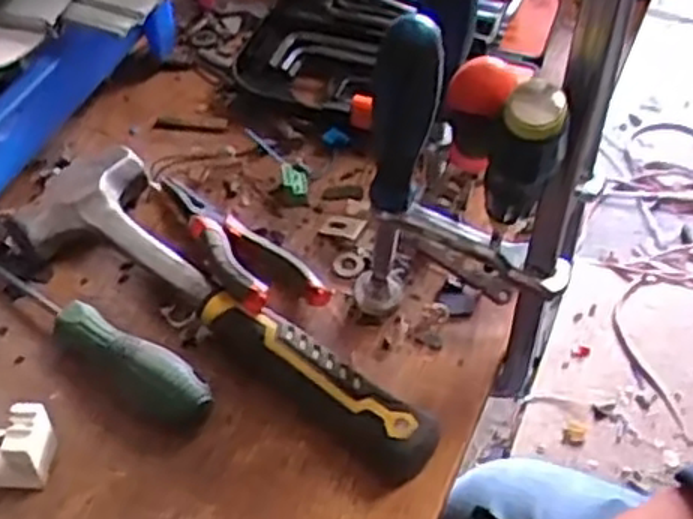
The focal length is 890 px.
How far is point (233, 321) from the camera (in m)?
0.50
